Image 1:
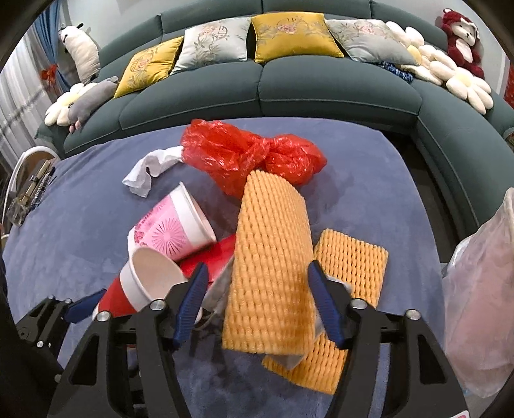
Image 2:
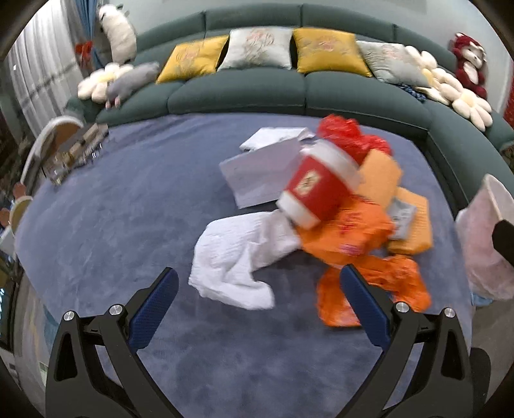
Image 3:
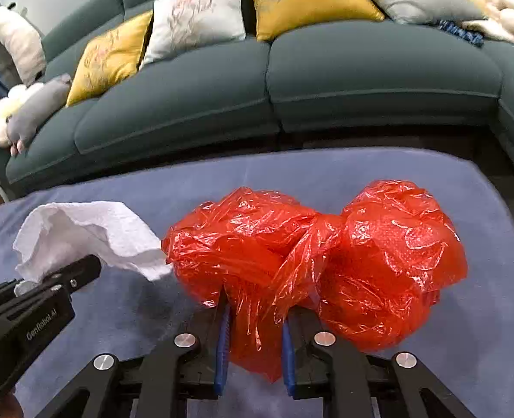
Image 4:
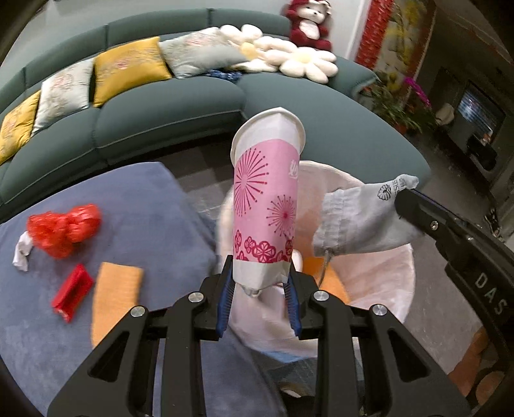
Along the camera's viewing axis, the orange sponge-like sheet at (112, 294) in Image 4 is one hundred eighty-one millimetres out.
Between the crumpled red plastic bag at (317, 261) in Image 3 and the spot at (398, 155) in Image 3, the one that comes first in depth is the crumpled red plastic bag at (317, 261) in Image 3.
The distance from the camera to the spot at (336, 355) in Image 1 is one hundred three millimetres.
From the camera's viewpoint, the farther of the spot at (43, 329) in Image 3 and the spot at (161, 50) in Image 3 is the spot at (161, 50) in Image 3.
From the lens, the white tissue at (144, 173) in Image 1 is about two hundred twenty-seven millimetres away.
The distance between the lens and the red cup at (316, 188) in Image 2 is one hundred ninety-eight millimetres.
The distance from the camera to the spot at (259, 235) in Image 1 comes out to one hundred twenty-nine millimetres.
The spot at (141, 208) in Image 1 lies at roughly two hundred thirty-three millimetres from the camera.
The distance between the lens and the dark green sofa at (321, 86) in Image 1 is five hundred ninety-one millimetres.
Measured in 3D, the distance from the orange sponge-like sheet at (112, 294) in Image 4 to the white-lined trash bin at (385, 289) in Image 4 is three hundred fifty-three millimetres.
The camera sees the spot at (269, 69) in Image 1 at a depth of six hundred sixty-five millimetres.
